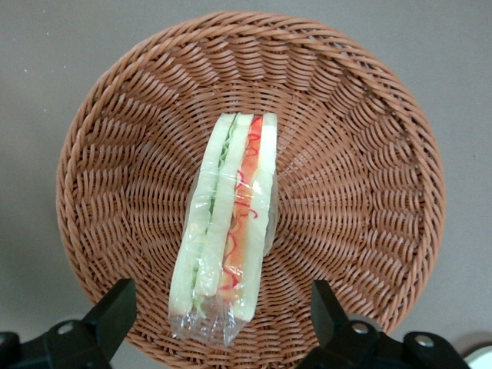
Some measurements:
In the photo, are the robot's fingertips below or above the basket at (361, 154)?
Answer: below
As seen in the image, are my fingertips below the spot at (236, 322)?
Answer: no
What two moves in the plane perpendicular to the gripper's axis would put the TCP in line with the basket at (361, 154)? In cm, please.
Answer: 11.0 cm to the right; 6.6 cm up
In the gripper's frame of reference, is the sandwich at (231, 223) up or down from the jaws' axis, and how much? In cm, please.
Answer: 2.9 cm up
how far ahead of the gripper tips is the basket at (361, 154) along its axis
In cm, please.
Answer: 10.3 cm
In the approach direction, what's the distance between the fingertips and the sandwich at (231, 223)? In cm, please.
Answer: 1.9 cm
